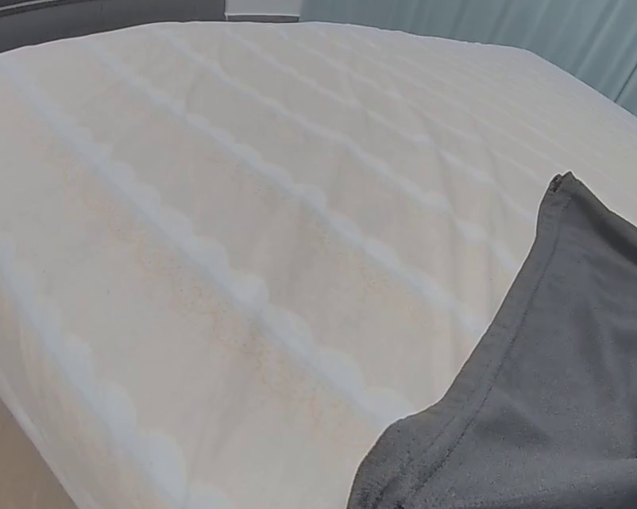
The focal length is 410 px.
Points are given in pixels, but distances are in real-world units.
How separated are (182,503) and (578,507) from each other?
0.147 meters

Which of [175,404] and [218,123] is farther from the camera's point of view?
[218,123]

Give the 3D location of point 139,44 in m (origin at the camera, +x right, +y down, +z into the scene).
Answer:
(-0.184, -0.210, 0.396)

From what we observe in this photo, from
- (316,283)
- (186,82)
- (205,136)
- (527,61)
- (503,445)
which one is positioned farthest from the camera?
(527,61)

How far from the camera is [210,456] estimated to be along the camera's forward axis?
13.8 cm

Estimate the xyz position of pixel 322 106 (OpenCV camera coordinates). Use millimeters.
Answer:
(1, -131, 366)

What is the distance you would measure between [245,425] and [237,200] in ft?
0.438

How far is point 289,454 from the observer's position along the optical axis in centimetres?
14.1

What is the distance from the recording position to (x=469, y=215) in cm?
28.2

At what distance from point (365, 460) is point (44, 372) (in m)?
0.142

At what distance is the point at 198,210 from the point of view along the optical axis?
0.755 ft

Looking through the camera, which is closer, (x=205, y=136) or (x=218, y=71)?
(x=205, y=136)

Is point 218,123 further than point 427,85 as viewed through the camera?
No

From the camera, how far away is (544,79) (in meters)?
0.864

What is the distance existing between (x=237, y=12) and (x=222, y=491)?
2.318 m

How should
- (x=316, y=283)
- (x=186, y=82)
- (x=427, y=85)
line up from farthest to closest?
1. (x=427, y=85)
2. (x=186, y=82)
3. (x=316, y=283)

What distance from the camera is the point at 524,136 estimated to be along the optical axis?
1.483 ft

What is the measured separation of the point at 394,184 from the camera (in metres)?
0.290

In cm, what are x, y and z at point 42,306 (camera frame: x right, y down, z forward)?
(-12.7, 1.9, 17.7)

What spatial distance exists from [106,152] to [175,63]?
164mm

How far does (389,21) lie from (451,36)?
1.135 ft

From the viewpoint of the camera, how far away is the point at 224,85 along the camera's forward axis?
359mm

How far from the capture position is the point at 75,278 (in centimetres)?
18.6
